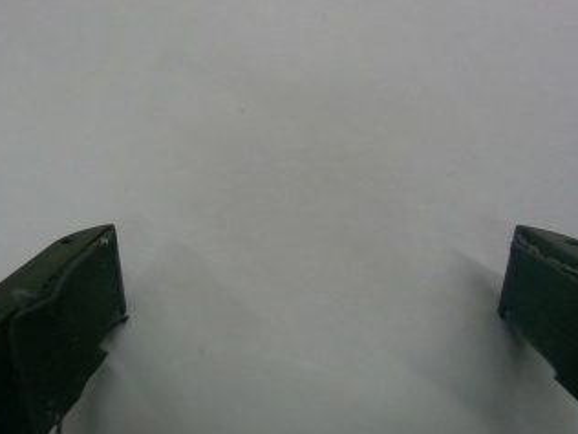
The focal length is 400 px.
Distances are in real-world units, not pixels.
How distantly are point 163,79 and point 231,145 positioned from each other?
0.122ft

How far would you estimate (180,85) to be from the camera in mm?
137

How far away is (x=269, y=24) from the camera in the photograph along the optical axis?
150 millimetres

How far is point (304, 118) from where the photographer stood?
0.132 meters

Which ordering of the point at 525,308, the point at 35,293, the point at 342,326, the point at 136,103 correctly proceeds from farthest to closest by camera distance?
the point at 136,103
the point at 342,326
the point at 525,308
the point at 35,293

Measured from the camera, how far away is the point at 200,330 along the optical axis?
0.102 meters

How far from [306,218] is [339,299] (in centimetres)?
2.5

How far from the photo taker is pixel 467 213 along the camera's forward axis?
11.9 cm

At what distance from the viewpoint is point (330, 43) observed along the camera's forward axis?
0.483ft

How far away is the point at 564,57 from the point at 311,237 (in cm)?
11.7

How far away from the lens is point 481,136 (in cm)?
13.1

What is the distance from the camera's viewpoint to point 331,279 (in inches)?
4.32

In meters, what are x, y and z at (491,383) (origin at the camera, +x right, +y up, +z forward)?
(0.050, -0.042, 0.100)

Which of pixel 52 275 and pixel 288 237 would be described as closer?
pixel 52 275

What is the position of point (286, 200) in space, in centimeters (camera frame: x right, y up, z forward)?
(-0.1, 0.5, 11.9)

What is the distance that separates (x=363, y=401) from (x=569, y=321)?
0.049 m

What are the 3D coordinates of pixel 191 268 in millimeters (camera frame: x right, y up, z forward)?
(-27, -14, 109)

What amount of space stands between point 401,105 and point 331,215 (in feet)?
0.158

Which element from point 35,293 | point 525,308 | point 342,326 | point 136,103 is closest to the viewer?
point 35,293

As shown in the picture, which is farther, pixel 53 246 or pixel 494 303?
pixel 494 303

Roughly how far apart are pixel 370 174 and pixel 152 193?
2.62 inches

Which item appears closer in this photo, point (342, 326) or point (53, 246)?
point (53, 246)

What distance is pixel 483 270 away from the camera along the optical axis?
113 millimetres
